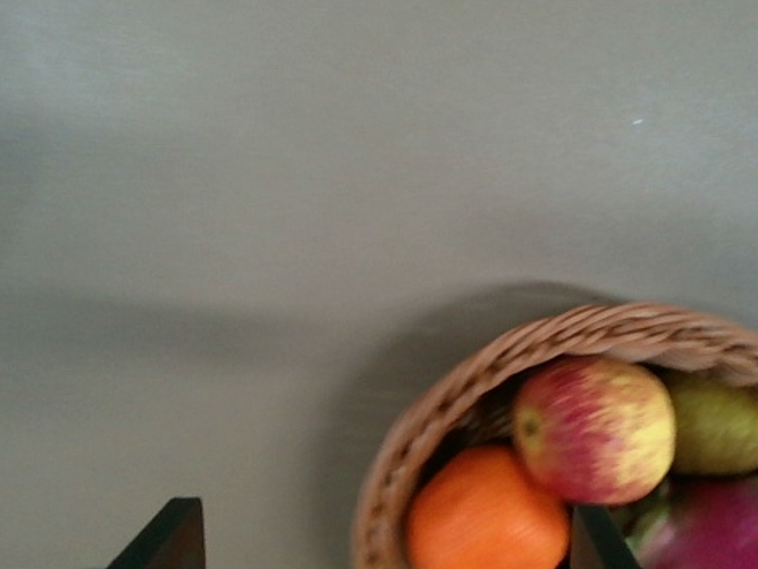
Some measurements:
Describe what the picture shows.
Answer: A wicker basket at the lower right of a plain grey surface holds an orange fruit, a red and yellow apple, a green fruit and a purplish item, with dark gripper tips visible at the bottom edge.
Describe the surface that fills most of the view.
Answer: A plain, smooth grey surface
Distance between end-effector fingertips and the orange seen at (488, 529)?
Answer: The gap is 12.4 cm.
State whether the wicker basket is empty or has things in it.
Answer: It has things in it
